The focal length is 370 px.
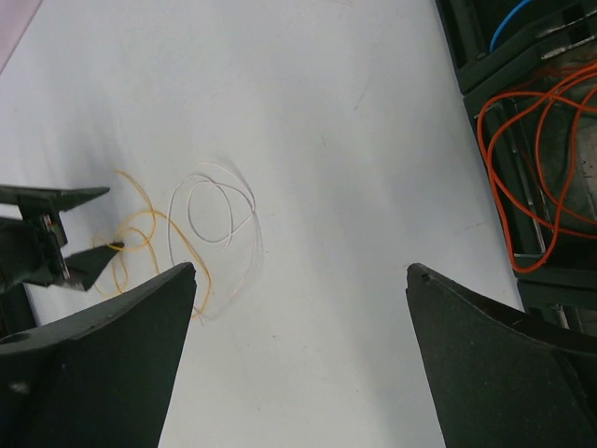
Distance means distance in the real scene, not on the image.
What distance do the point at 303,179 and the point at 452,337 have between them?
24.6 centimetres

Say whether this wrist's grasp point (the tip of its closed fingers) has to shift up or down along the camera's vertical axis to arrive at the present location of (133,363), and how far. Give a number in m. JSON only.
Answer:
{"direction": "down", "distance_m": 0.019}

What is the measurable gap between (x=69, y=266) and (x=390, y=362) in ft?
1.292

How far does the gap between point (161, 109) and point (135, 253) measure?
192mm

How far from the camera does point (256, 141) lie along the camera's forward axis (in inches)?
14.02

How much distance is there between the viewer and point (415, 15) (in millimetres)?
266

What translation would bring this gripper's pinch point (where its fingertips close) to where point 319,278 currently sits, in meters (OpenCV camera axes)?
(0.017, 0.031, 0.188)

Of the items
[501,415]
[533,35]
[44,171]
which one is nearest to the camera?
[501,415]

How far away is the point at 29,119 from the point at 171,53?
1.204ft

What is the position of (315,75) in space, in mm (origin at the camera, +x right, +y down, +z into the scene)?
(11, -131, 315)

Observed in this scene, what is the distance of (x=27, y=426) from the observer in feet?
0.205

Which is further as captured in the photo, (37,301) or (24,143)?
(37,301)

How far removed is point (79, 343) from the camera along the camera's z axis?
0.238 feet

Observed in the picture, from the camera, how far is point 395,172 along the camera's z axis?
288 mm

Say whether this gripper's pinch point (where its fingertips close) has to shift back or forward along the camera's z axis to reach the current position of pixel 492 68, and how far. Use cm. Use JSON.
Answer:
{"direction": "forward", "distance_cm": 5.0}

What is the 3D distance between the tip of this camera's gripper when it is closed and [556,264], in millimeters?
146

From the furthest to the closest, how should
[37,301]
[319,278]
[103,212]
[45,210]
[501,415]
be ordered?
[37,301] → [103,212] → [45,210] → [319,278] → [501,415]

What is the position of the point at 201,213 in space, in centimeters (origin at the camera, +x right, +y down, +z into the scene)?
(-11.3, -1.5, 40.9)

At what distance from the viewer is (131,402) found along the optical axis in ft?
0.308

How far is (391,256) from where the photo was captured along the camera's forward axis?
298 millimetres

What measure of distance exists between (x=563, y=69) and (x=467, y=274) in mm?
143

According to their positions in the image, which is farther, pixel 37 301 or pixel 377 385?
pixel 37 301

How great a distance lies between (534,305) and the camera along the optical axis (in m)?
0.215

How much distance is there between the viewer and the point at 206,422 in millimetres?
449

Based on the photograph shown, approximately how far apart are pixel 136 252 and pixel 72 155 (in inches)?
7.82

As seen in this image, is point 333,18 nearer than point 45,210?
Yes

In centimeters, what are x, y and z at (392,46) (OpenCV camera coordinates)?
(6.9, -13.8, 27.7)
